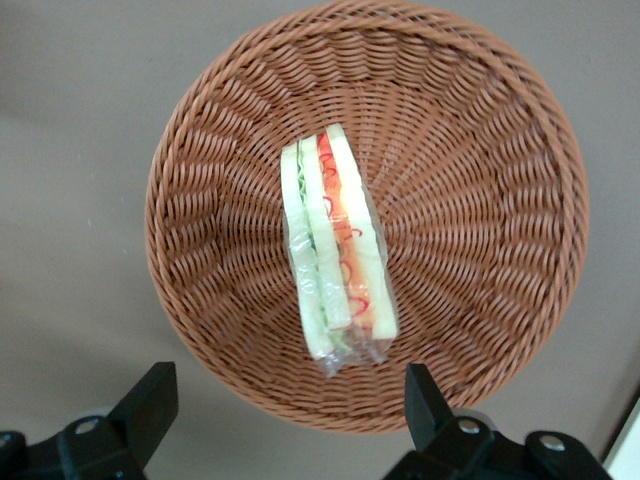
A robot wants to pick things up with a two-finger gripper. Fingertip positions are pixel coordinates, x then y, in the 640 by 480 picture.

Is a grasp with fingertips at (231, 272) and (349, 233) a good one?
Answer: No

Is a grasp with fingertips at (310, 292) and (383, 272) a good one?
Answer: No

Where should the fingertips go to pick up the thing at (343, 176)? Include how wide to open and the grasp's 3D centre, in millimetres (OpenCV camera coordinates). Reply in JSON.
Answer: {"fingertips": [[275, 260], [398, 221]], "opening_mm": 72, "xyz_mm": [7, -2, 217]}

